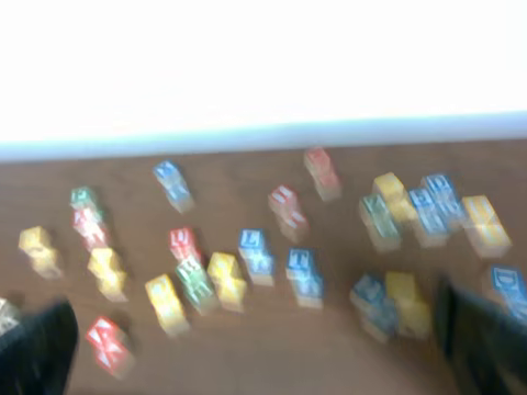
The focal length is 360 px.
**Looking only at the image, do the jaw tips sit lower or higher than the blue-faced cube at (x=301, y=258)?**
The jaw tips are lower in the image.

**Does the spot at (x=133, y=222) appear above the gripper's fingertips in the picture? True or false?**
True.

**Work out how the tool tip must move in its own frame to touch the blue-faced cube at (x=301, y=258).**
Go 62 millimetres right, 184 millimetres down and 302 millimetres forward.

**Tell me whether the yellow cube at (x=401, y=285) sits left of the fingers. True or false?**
False.

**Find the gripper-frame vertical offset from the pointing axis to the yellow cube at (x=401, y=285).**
The up/down offset of the yellow cube at (x=401, y=285) from the tool axis, in the gripper's frame, is 193 millimetres down.

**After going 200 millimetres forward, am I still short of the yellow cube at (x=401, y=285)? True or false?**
True.

